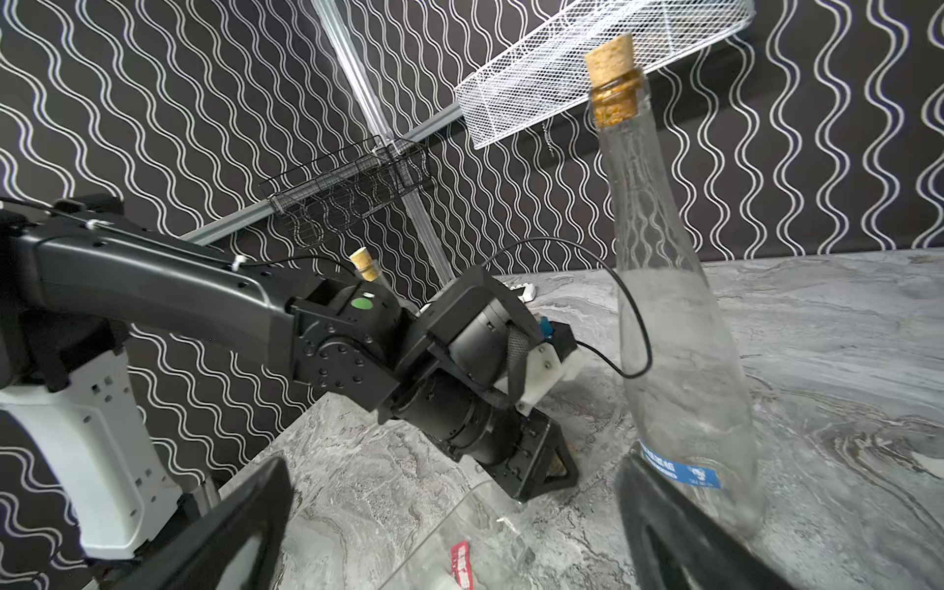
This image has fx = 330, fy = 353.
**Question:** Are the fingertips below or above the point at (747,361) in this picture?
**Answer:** In the picture, the fingertips are below the point at (747,361).

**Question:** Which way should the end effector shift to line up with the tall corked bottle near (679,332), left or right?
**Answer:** To bring the tool in line with the tall corked bottle near (679,332), nudge it right.

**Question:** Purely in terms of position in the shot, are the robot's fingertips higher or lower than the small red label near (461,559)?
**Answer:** In the shot, the robot's fingertips appear higher than the small red label near (461,559).

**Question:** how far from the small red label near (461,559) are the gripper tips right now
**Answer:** The small red label near (461,559) lies roughly 30.8 cm from the fingertips.

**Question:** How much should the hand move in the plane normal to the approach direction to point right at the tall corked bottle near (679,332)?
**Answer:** To center the tall corked bottle near (679,332) on the tool axis, the gripper moves 13.1 cm right and 2.2 cm down.

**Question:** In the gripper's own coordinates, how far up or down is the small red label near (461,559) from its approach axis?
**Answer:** The up/down offset of the small red label near (461,559) from the tool axis, in the tool frame, is 28.4 cm down.

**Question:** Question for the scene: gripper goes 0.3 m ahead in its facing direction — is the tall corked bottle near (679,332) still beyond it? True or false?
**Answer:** false

